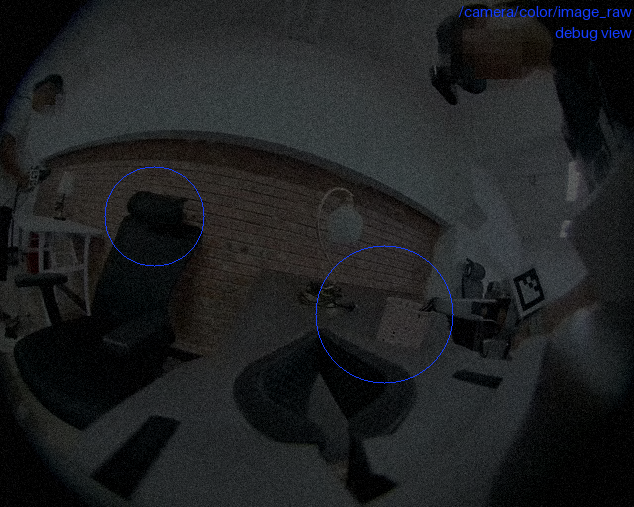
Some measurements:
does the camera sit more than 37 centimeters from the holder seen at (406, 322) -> No
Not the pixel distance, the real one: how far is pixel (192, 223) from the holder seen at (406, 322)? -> 100.7 centimeters
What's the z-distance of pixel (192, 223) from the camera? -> 68.7 centimeters
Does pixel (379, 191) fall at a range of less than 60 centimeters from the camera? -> No
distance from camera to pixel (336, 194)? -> 90.3 centimeters
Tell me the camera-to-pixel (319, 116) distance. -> 71.4 centimeters
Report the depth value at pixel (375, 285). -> 101.1 centimeters
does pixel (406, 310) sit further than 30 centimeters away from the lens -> No
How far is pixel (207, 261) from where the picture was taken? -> 72.0 centimeters
